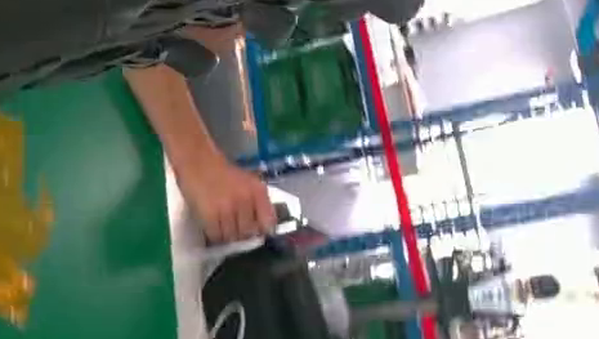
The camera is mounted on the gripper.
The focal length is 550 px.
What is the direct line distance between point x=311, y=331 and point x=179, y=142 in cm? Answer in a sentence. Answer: I get 28.7 centimetres.
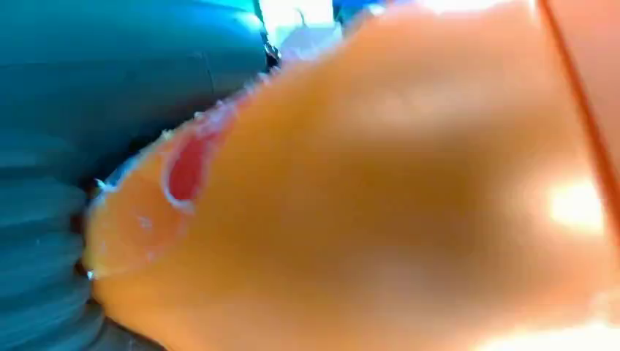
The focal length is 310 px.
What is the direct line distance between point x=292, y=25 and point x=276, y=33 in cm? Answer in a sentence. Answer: I get 9.7 centimetres.
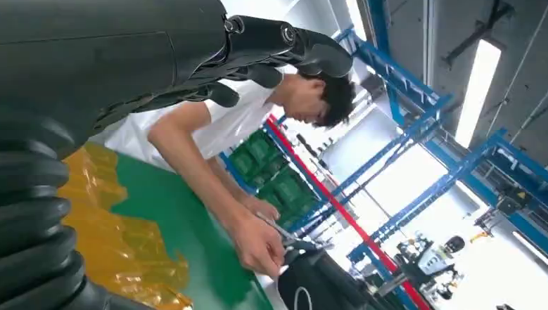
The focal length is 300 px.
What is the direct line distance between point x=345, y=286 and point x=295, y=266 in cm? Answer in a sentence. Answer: I get 11.8 centimetres.
